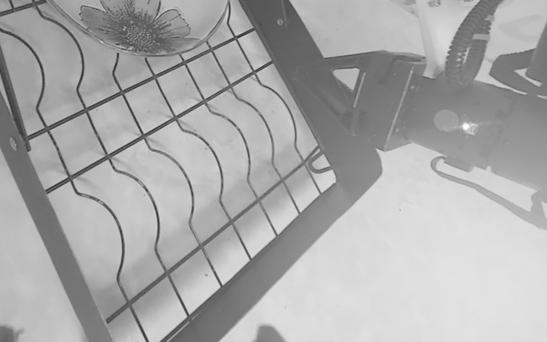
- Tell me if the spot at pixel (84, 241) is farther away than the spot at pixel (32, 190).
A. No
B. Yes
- B. Yes
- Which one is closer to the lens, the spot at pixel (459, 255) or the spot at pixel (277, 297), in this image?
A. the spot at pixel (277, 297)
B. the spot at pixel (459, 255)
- A. the spot at pixel (277, 297)
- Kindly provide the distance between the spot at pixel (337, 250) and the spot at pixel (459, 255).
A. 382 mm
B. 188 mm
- B. 188 mm
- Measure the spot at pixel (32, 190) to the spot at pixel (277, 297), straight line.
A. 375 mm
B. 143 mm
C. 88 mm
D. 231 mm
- D. 231 mm
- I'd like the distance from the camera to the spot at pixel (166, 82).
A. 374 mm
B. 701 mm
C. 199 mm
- A. 374 mm
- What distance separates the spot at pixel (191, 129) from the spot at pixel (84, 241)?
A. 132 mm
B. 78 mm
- A. 132 mm
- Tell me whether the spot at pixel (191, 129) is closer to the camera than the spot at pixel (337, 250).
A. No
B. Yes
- B. Yes
